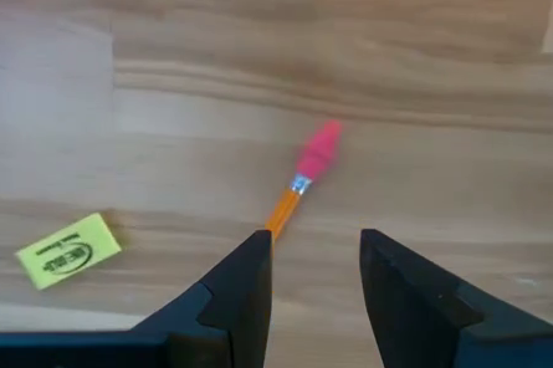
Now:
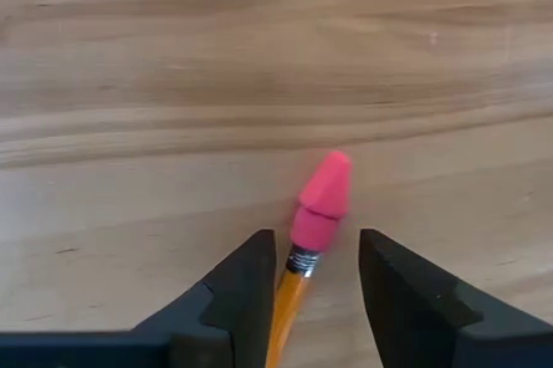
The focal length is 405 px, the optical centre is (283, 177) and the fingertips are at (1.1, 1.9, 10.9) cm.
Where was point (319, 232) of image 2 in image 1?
[314, 167]
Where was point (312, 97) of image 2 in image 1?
[330, 83]
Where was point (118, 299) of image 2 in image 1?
[188, 186]
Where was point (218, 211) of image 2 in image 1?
[256, 143]
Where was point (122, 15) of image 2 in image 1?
[230, 14]
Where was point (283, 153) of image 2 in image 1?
[303, 114]
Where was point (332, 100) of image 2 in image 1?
[342, 87]
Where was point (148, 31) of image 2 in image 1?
[243, 26]
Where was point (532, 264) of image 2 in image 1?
[459, 235]
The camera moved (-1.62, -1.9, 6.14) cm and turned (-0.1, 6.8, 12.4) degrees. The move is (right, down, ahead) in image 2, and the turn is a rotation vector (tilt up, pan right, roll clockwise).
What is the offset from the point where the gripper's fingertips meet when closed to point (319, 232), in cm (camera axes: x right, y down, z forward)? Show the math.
Match in image 1: (314, 167)
Lens distortion: small
With the camera's turn undone = (314, 167) rotated by (0.1, -6.8, -12.4) degrees = (263, 165)
Disparity in y = 165 - 232 = -67 px
Pixels from centre = 165 - 177 = -12 px
Depth = (focal length × move down - pixels from centre × move ahead) / disparity = (405 × (-1.9) - (-12) × 6.14) / (-67) = (-769.5 - (-73.68)) / (-67) = -695.82 / (-67) = 10.4 cm
Right of the camera = (x - centre x) × depth / focal length = (319 - 283) × 10.4 / 405 = 0.9 cm
Down from the camera = (y - centre y) × depth / focal length = (232 - 177) × 10.4 / 405 = 1.4 cm
From the fingertips = (right, down, depth) - fingertips = (0.9, 1.4, 10.4) - (1.1, 1.9, 10.9) = (-0.2, -0.5, -0.5) cm
Between the fingers? yes
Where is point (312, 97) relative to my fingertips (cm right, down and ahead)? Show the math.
Match in image 1: (330, 83)
Lens distortion: small
With the camera's turn undone = (330, 83) rotated by (0.1, -6.8, -12.4) degrees = (261, 80)
Disparity in x = 261 - 312 = -51 px
Pixels from centre = 261 - 283 = -22 px
Depth = (focal length × move right - pixels from centre × move ahead) / disparity = (405 × (-1.62) - (-22) × 6.14) / (-51) = (-656.1 - (-135.08)) / (-51) = -521.02 / (-51) = 10.2 cm
Right of the camera = (x - centre x) × depth / focal length = (312 - 283) × 10.2 / 405 = 0.7 cm
Down from the camera = (y - centre y) × depth / focal length = (97 - 177) × 10.2 / 405 = -2.0 cm
From the fingertips = (right, down, depth) - fingertips = (0.7, -2.0, 10.2) - (1.1, 1.9, 10.9) = (-0.4, -3.9, -0.7) cm
Between the fingers? no
